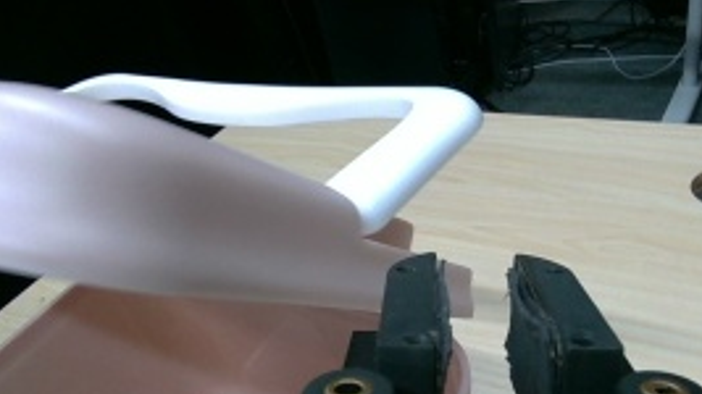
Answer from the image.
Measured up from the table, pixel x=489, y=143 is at 0.0 centimeters.
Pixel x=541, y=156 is 0.0 centimeters above the table.
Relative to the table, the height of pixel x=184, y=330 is 6.9 centimeters.
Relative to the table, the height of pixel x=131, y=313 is 9.6 centimeters.
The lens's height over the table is 28.4 centimeters.
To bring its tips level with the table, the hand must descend 20.3 centimeters.
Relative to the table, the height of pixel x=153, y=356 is 6.5 centimeters.
